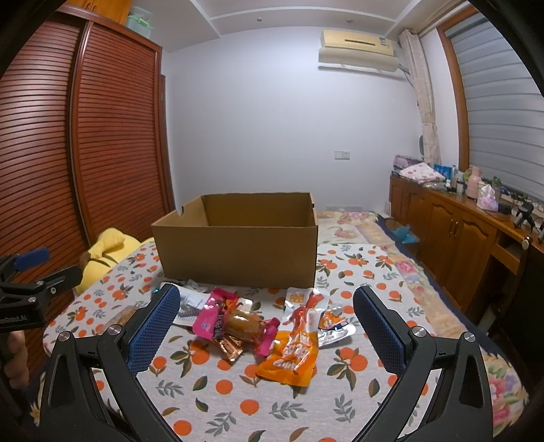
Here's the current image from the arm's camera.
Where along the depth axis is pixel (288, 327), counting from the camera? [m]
approximately 0.26 m

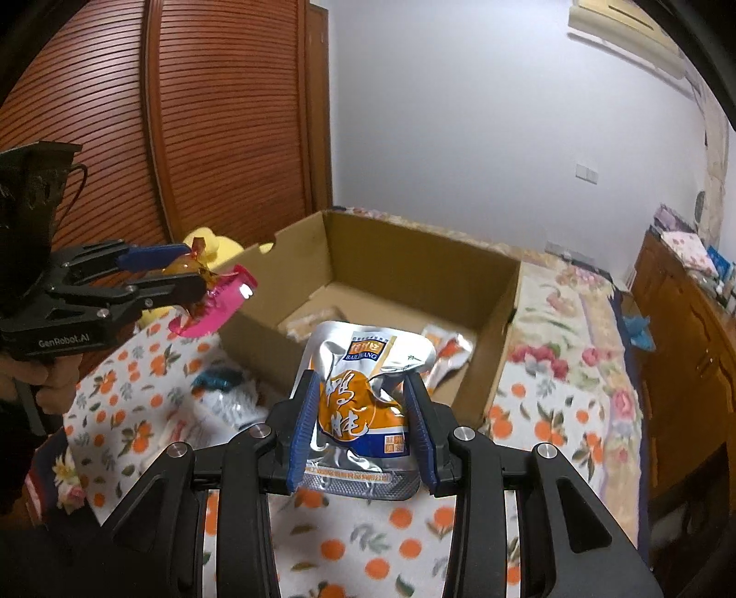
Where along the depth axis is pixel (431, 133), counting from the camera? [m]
approximately 1.67 m

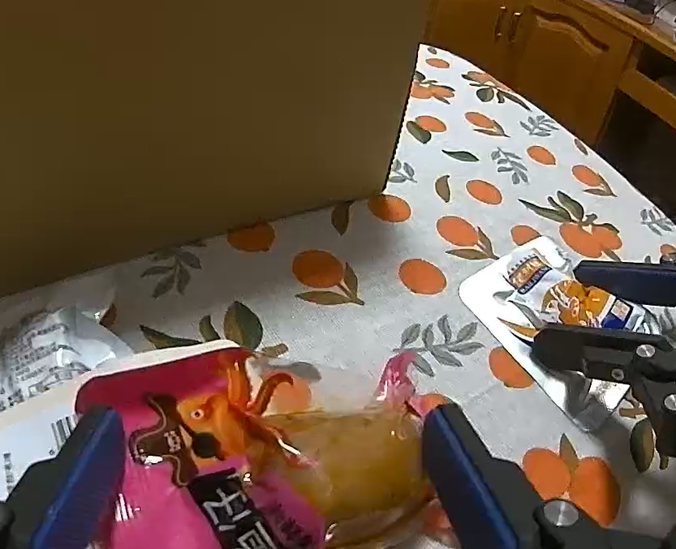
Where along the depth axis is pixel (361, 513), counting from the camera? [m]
approximately 0.11 m

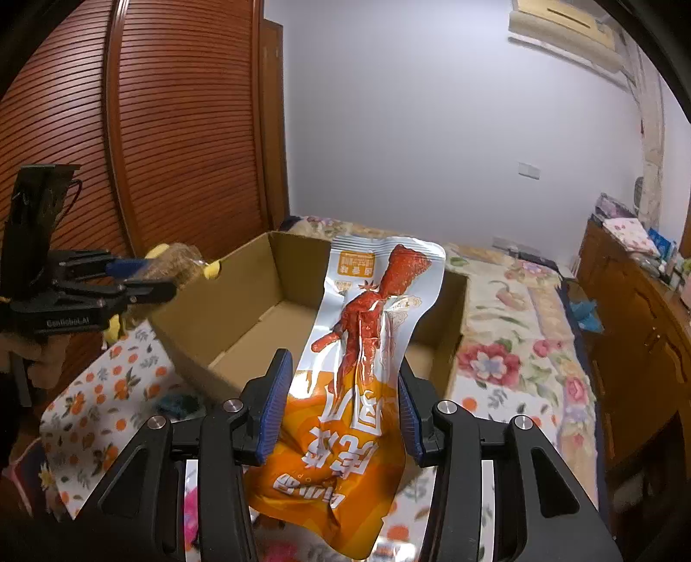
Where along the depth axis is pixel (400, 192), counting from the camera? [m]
approximately 1.91 m

